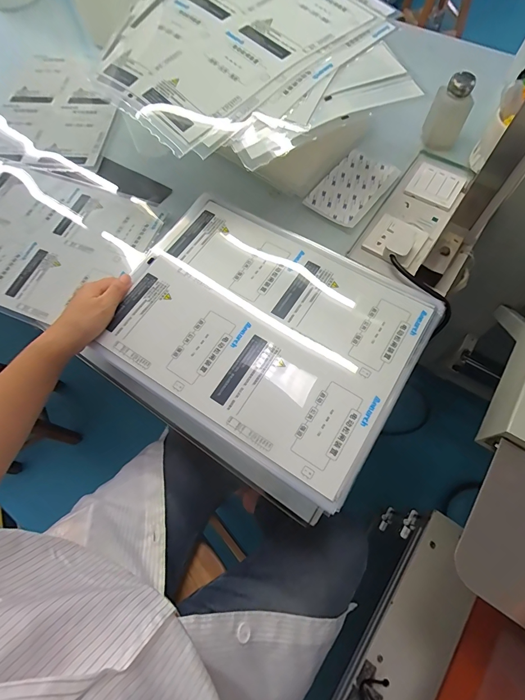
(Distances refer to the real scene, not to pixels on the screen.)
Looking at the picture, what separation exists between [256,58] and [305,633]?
79.5 cm

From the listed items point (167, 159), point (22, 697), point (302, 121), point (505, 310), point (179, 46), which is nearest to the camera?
point (22, 697)

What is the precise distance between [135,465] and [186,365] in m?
0.228

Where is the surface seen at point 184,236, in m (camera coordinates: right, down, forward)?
(-0.115, -0.169, 0.513)

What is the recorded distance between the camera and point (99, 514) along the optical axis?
1.571ft

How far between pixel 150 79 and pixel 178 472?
593 millimetres

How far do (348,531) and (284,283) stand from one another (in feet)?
1.244

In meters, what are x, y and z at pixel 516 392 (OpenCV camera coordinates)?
(0.339, 0.057, 0.463)

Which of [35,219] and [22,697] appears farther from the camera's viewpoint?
[35,219]

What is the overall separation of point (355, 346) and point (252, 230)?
22.6cm

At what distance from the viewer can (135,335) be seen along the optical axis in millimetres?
458

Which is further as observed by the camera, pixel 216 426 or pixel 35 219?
pixel 35 219

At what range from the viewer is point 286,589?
48.2 cm

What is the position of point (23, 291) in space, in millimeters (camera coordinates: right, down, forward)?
(-406, -99, 589)

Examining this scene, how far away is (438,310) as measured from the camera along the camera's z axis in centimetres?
44.8

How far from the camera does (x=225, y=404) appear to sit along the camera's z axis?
41.1 centimetres

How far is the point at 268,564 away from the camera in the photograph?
1.683ft

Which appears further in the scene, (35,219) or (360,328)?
(35,219)

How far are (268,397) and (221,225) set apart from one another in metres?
0.278

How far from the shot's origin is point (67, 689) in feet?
0.626

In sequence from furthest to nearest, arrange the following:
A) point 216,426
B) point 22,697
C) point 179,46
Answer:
point 179,46 > point 216,426 > point 22,697

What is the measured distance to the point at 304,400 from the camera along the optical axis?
0.409 metres

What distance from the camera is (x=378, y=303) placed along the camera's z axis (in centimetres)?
45.7
